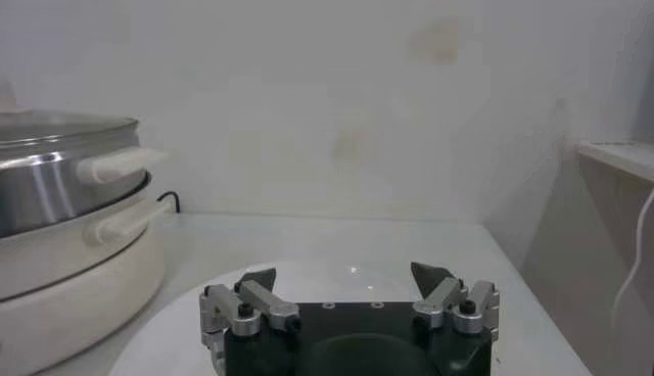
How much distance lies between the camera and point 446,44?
54.0 cm

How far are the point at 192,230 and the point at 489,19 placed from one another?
61.9 centimetres

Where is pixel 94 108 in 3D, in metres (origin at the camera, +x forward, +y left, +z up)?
(0.660, 0.466, 0.169)

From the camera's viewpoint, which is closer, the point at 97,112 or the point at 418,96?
the point at 418,96

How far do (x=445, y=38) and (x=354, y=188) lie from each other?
0.969ft

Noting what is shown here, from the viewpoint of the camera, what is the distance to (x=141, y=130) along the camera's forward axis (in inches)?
25.64

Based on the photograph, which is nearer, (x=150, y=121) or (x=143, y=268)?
(x=143, y=268)

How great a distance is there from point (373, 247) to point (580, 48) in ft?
1.482

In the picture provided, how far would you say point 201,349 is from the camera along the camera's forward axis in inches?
13.45

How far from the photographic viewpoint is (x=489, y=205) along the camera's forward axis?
62.4cm

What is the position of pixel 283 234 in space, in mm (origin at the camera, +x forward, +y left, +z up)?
(604, 83, -72)

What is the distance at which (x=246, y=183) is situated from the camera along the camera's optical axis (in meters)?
0.662

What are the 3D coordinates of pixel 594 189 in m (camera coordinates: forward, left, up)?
(0.592, -0.470, 0.008)

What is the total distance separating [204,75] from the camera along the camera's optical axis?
0.599m

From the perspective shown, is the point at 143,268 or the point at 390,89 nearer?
the point at 143,268

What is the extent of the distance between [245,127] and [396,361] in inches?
22.16

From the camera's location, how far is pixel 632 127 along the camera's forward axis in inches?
21.70

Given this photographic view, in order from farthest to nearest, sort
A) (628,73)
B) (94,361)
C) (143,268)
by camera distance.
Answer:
(628,73) > (143,268) > (94,361)

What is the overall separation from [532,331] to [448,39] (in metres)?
0.435

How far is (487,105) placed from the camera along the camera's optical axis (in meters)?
0.565

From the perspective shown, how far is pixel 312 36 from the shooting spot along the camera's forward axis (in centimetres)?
55.6

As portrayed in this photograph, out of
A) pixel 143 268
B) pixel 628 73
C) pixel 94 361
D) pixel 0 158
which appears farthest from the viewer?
pixel 628 73

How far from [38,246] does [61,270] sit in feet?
0.109
